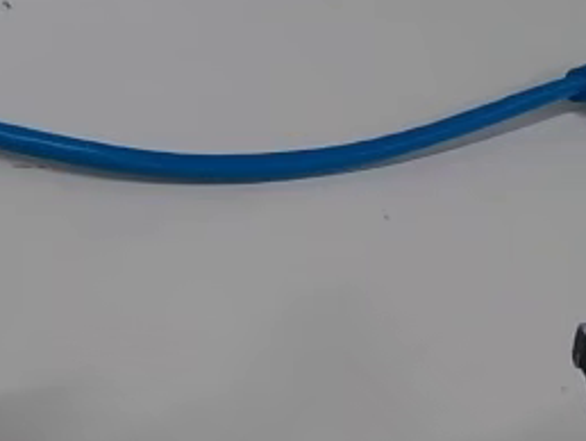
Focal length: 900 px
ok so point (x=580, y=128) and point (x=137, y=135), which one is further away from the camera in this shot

Point (x=580, y=128).

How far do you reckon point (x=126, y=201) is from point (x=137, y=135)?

0.8 inches.

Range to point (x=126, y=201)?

6.3 inches.

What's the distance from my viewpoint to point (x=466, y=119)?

8.3 inches.

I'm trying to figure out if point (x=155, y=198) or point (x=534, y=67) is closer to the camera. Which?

Point (x=155, y=198).

